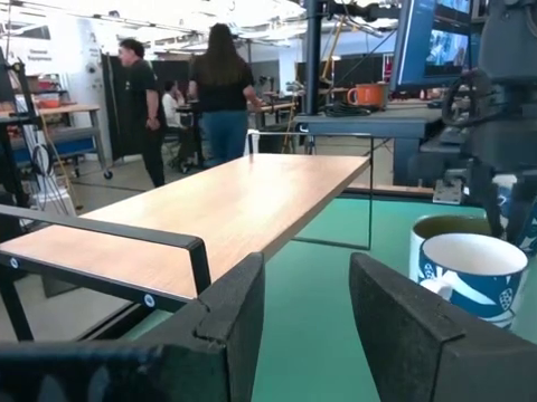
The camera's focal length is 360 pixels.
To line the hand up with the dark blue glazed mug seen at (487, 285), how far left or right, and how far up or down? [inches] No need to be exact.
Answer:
6 in right, 4 in down
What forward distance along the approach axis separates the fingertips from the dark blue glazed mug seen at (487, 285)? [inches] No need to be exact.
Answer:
6 in
